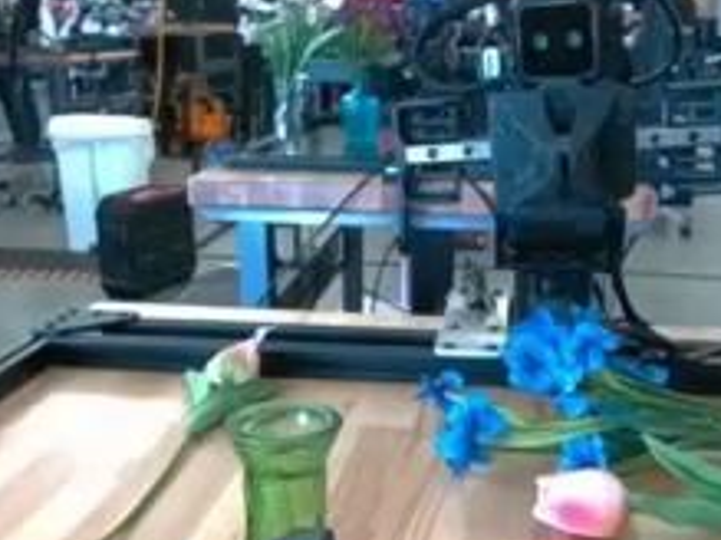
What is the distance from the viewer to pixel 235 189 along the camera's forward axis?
198.3 cm

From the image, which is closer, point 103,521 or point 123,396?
point 103,521

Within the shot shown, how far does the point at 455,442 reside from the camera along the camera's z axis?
63.3 cm

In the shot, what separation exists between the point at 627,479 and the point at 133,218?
3.794 m

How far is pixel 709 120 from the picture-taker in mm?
582

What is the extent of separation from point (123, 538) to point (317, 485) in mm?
242

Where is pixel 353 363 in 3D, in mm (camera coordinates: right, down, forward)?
(-3, 71, 797)

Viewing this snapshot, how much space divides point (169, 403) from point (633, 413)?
321mm

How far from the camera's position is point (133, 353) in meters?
0.829

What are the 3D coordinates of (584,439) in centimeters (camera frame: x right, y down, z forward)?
(13.2, 9.9, 61.0)

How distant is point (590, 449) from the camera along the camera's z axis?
1.985ft

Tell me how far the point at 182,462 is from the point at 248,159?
57.88 inches

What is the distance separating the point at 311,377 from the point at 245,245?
1.233 meters

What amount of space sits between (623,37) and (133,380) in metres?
0.424

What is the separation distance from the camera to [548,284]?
728 millimetres

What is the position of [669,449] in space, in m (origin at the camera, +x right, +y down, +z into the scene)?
(0.174, 0.100, 0.577)

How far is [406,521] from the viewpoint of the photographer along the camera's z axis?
22.13 inches

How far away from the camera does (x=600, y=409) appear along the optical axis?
25.12 inches

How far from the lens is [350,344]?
0.845 meters
